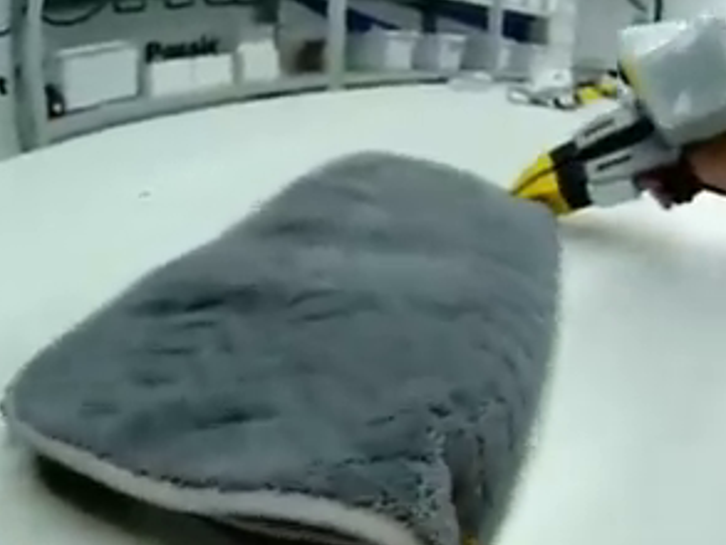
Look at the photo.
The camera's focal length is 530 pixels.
Work out how far pixel (172, 107) is from the camera's viewpoint. Measure in feet. -> Around 7.4 ft
Would pixel (209, 95) be more than 11 ft from the camera in this shot? Yes or no? -> No
From where the camera sits, does pixel (40, 266) lie nearer than pixel (239, 296)? Yes or no? -> No
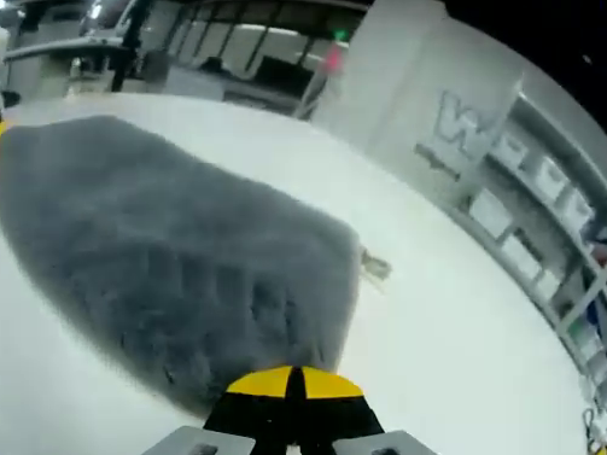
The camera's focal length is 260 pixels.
Work out how far pixel (324, 112) is from the camera's viewpoint. Measure in feet. -> Around 8.1 ft
Would pixel (326, 324) be more than 1 ft from the camera in this shot? Yes or no? -> No
From where the camera sits, does pixel (133, 392) lie nearer than pixel (184, 87)? Yes or no? -> Yes
